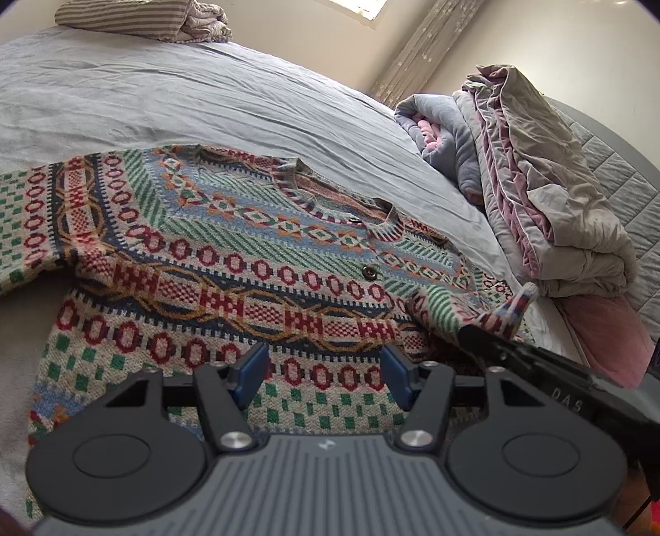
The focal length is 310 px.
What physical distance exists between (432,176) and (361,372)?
0.67 metres

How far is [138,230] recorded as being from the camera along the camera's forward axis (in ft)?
0.63

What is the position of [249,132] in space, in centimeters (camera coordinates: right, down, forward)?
(-11.4, -21.5, 40.9)

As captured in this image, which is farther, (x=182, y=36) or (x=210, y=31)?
(x=210, y=31)

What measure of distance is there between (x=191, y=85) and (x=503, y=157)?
753 mm

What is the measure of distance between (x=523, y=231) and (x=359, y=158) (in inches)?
15.09

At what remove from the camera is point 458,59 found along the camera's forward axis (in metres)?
1.71

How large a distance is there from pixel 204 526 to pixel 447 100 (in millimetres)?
1250

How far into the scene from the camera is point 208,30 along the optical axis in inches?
27.77

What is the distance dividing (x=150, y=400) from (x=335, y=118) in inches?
29.99

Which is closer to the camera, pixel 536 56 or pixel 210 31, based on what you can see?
pixel 210 31

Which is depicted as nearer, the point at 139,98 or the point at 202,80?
the point at 139,98

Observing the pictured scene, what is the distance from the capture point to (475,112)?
804 millimetres

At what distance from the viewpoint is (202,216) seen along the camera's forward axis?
233 millimetres

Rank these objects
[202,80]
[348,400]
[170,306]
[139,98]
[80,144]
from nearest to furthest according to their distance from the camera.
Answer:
[170,306] < [348,400] < [80,144] < [139,98] < [202,80]

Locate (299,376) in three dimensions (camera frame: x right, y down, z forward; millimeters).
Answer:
(-17, 63, 188)

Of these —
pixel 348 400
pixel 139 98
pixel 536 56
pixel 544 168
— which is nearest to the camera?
pixel 348 400

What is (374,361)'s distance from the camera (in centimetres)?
21.5

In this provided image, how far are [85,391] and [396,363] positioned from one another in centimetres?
15.2

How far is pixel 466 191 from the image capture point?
777 millimetres

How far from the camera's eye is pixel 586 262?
1.664ft

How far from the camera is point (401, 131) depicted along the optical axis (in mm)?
985

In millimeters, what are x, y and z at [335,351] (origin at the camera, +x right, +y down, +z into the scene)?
(6, 52, 212)
